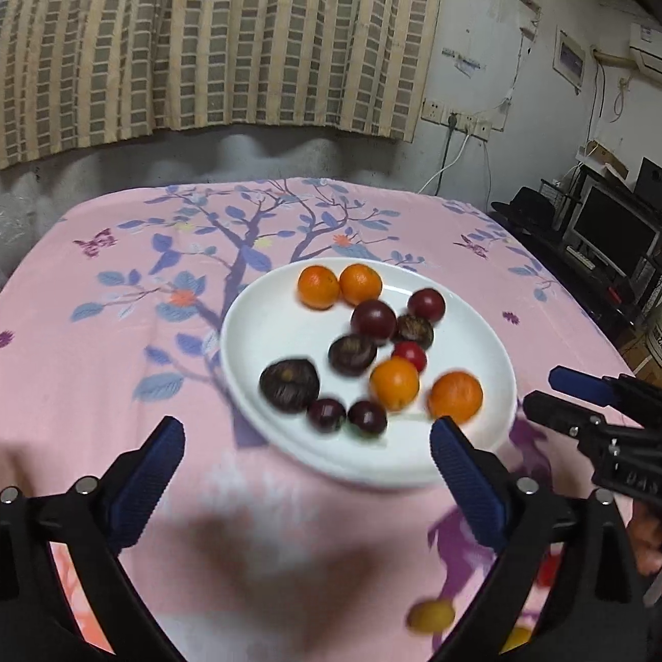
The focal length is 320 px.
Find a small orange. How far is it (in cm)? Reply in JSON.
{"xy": [360, 283], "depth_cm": 30.3}
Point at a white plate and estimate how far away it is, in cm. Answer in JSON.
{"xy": [266, 326], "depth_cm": 28.1}
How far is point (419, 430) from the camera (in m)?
0.222
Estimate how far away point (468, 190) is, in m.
1.080
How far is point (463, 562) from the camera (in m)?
0.153
